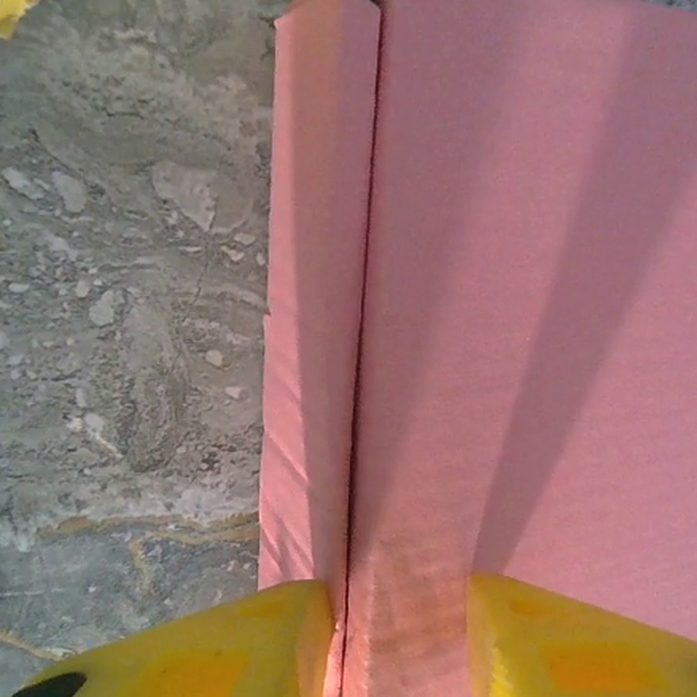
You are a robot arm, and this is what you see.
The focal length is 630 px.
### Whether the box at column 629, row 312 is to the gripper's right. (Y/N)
Y

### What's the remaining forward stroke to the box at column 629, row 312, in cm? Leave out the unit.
3

